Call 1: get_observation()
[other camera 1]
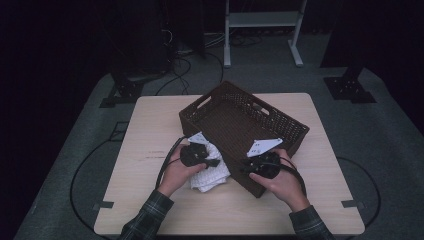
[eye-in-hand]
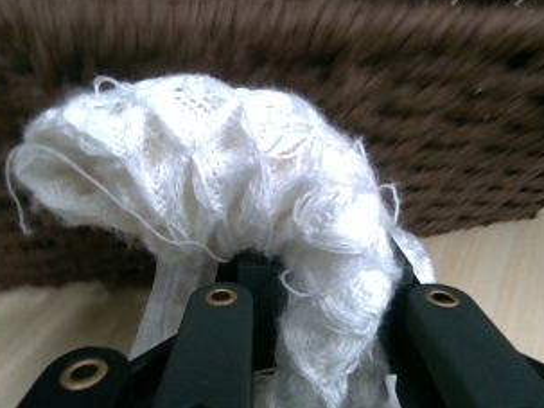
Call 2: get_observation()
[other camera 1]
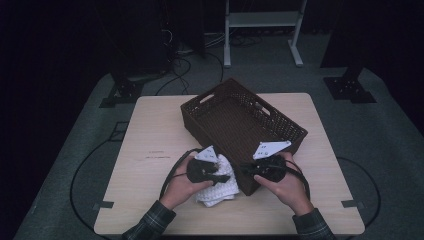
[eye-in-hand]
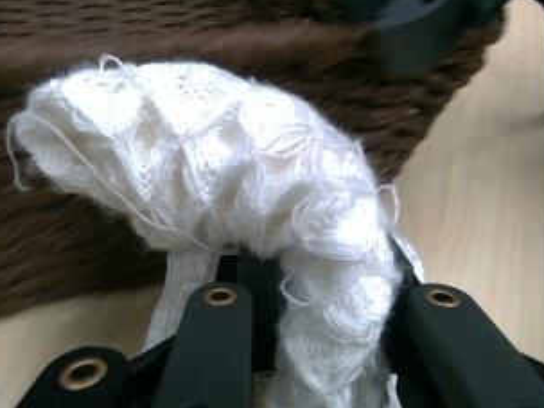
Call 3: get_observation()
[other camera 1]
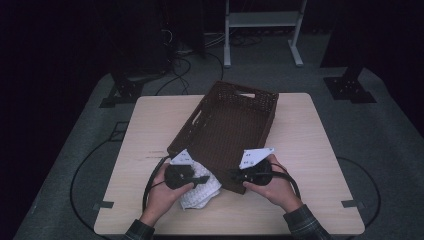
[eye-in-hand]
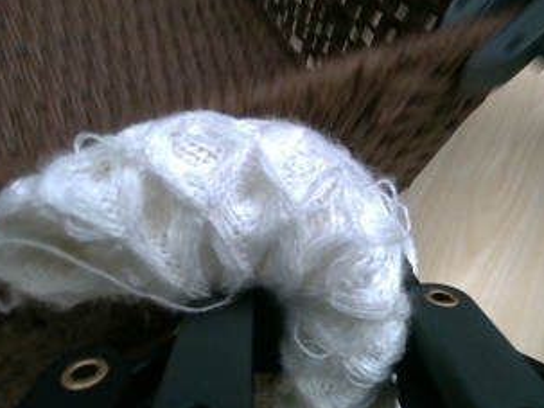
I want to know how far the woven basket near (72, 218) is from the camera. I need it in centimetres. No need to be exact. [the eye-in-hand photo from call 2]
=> 13 cm.
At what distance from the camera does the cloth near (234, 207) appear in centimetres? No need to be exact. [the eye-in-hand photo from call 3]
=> 6 cm.
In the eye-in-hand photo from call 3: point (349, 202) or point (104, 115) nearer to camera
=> Point (349, 202).
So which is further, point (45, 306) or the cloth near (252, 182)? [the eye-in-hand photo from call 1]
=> Point (45, 306).
